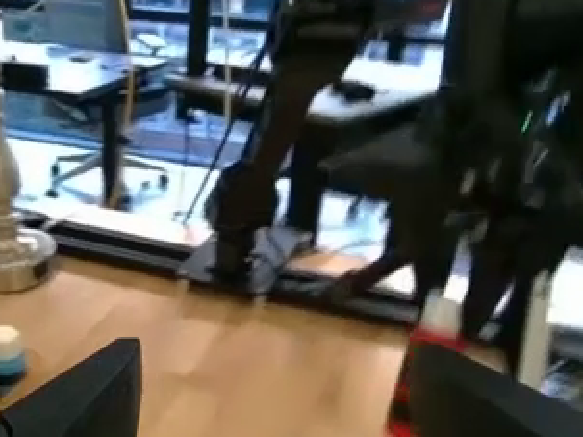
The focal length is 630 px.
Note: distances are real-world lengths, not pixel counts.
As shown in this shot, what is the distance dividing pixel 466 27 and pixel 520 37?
32 mm

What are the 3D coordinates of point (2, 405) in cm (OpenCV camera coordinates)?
(-25.1, 16.2, 50.6)

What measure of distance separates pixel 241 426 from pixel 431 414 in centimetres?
53.4

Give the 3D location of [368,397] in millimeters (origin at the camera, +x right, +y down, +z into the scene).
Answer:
(80, 191, 666)

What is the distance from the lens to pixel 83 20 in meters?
3.241

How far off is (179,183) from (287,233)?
93.89 inches

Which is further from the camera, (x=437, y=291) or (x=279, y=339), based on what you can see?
(x=279, y=339)

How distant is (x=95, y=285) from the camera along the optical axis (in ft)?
2.653

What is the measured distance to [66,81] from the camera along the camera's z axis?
2206 mm

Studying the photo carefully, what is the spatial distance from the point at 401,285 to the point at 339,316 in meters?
0.107

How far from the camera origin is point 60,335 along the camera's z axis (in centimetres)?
69.7

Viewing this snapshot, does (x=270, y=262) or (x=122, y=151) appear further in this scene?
(x=122, y=151)

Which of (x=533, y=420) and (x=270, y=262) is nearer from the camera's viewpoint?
(x=533, y=420)

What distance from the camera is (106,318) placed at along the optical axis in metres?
0.743

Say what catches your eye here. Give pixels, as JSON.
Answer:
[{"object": "red bottle", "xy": [410, 374]}]

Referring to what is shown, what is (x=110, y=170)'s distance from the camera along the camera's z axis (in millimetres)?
2537

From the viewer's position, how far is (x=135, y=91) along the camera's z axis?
8.236 feet

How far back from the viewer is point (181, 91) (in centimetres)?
138.0
